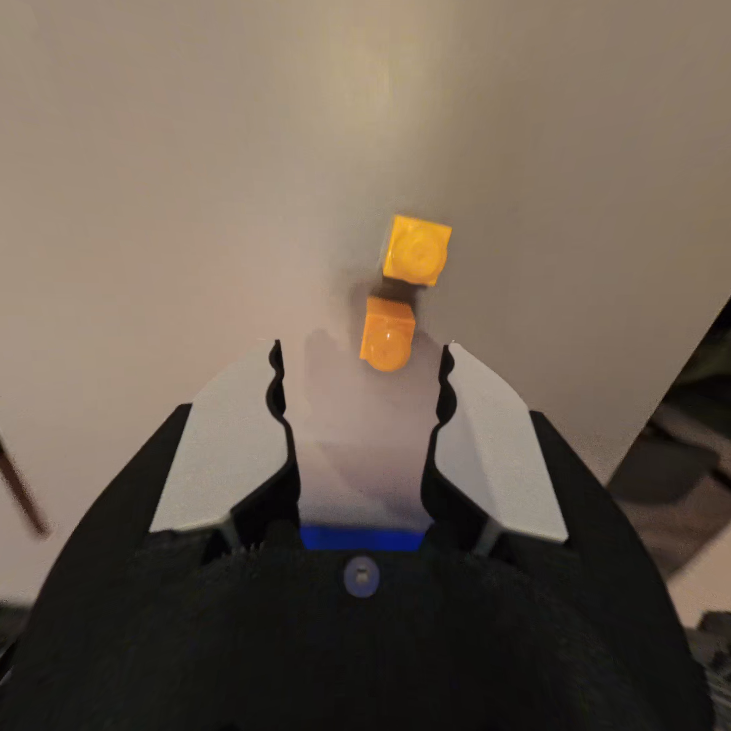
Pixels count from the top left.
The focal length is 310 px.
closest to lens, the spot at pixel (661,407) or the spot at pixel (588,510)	the spot at pixel (588,510)
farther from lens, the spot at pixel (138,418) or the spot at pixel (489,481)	the spot at pixel (138,418)
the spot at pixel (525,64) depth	6.3 inches
